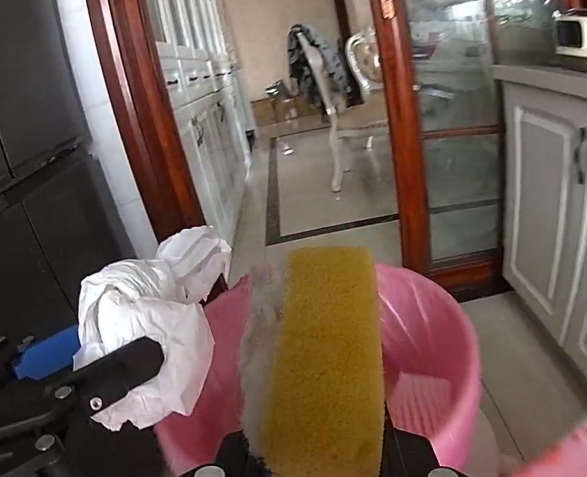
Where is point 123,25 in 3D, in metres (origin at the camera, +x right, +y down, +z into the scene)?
(-0.468, -0.602, 0.904)

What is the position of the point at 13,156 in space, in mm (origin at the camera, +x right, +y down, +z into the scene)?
(-546, -185, 621)

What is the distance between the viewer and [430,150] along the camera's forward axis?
3.895 feet

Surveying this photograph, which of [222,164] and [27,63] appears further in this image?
[222,164]

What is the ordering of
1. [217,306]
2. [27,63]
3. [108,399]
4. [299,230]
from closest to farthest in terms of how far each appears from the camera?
[108,399] → [217,306] → [27,63] → [299,230]

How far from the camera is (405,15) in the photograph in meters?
0.98

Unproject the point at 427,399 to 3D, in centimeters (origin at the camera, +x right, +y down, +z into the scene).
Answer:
(9.5, 11.3, 25.2)

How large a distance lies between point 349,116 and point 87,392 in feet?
8.20

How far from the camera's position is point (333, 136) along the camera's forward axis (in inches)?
93.13

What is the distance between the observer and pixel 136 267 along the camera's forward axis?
0.18 m

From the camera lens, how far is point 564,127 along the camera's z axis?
2.310ft

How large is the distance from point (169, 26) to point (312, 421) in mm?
1765

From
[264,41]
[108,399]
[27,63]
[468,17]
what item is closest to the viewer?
[108,399]

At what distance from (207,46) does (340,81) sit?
876 mm

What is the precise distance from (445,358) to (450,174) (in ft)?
3.56

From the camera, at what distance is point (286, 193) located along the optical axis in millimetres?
2708

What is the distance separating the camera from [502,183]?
1.24m

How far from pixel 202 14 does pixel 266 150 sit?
190.0 centimetres

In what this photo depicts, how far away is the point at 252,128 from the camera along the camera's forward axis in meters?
4.67

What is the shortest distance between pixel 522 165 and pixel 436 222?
41.2 centimetres

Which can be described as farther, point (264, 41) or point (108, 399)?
point (264, 41)

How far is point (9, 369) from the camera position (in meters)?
0.14

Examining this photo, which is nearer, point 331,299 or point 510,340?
point 331,299
